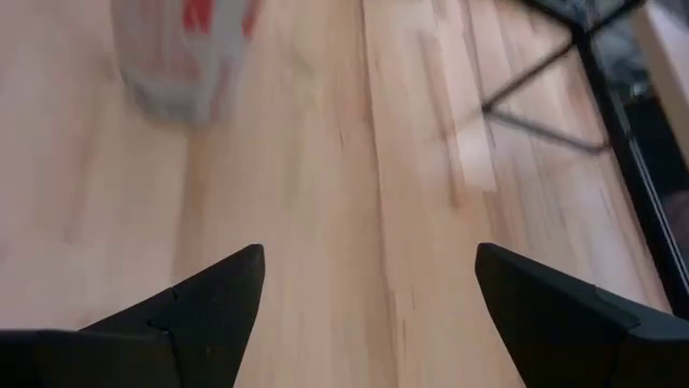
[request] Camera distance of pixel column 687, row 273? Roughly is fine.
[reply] approximately 0.40 m
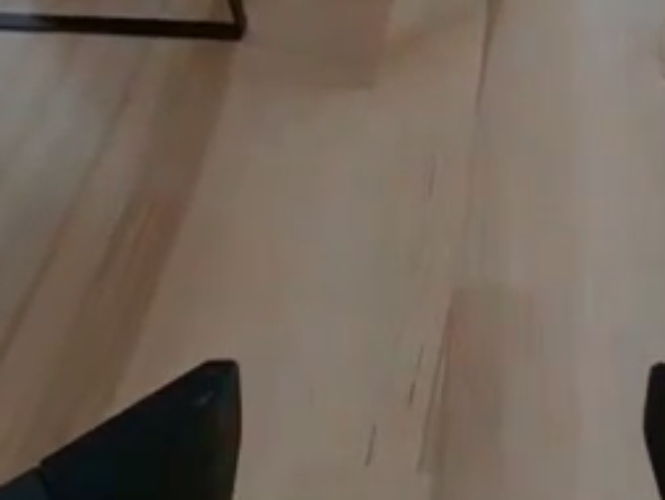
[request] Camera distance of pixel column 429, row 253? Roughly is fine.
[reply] approximately 0.32 m
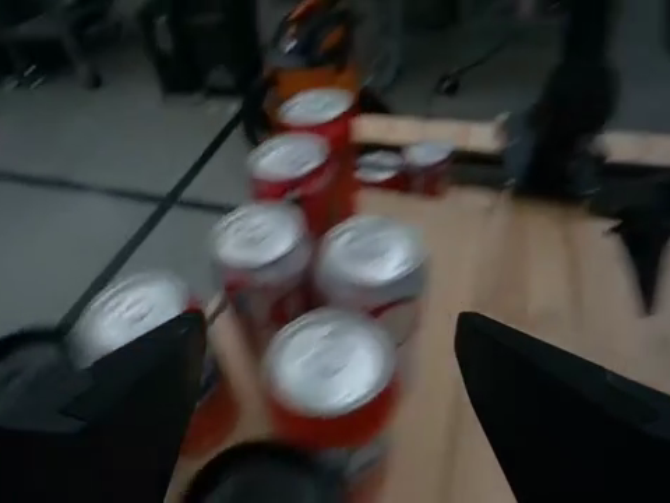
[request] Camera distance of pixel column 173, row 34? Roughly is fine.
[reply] approximately 2.48 m
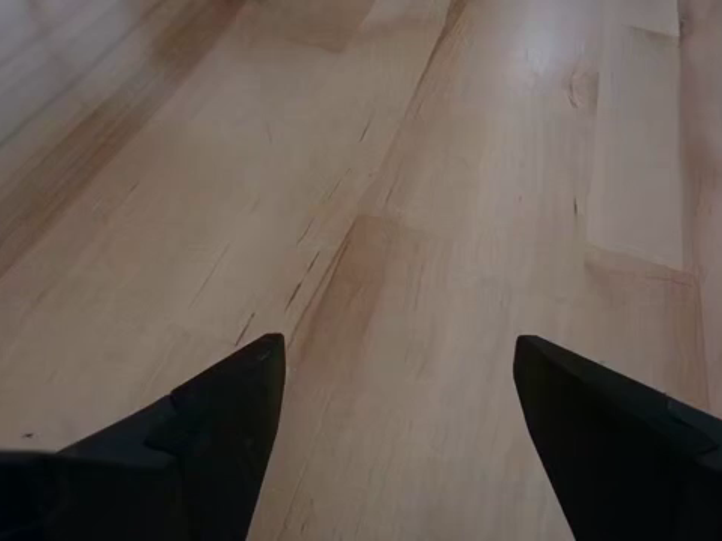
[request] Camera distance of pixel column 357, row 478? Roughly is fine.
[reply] approximately 0.14 m
